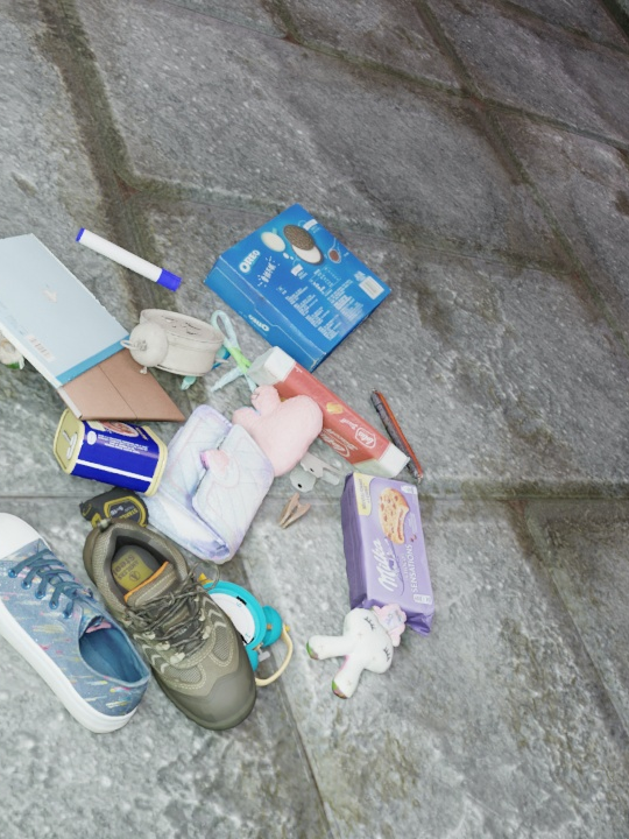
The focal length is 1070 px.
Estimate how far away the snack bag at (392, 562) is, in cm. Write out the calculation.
Endpoints: (397, 481), (415, 631)
True span ≈ 18.1 cm
Span in pixels = √((415 - 397)² + (631 - 481)²) = 151 px
Depth = focal length · true span / span in pixels = 1070 · 18.1 / 151 = 128.3 cm
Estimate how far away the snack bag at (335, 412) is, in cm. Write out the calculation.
Endpoints: (257, 356), (398, 475)
True span ≈ 23.1 cm
Span in pixels = √((398 - 257)² + (475 - 356)²) = 185 px
Depth = focal length · true span / span in pixels = 1070 · 23.1 / 185 = 133.6 cm
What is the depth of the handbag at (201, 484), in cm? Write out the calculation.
Endpoints: (242, 427), (181, 545)
True span ≈ 14.9 cm
Span in pixels = √((242 - 181)² + (545 - 427)²) = 133 px
Depth = focal length · true span / span in pixels = 1070 · 14.9 / 133 = 119.9 cm
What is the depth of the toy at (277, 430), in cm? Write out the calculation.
Endpoints: (252, 395), (307, 451)
True span ≈ 9.4 cm
Span in pixels = √((307 - 252)² + (451 - 395)²) = 78 px
Depth = focal length · true span / span in pixels = 1070 · 9.4 / 78 = 128.9 cm
